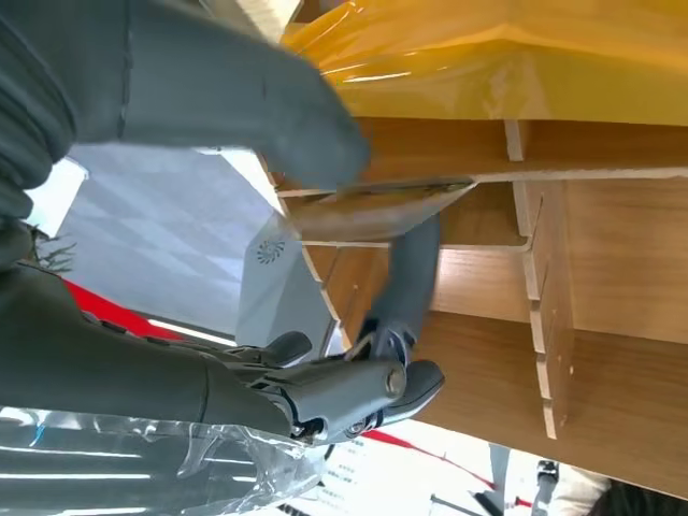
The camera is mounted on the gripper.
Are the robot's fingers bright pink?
No, they're dark grey.

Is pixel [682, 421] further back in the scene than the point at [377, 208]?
Yep.

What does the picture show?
Dark grey robot fingers reach toward a wooden shelf unit with compartments, with clear plastic and a yellow-orange wrapped item nearby.

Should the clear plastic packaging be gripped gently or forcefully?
Gently

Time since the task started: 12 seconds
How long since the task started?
12 seconds

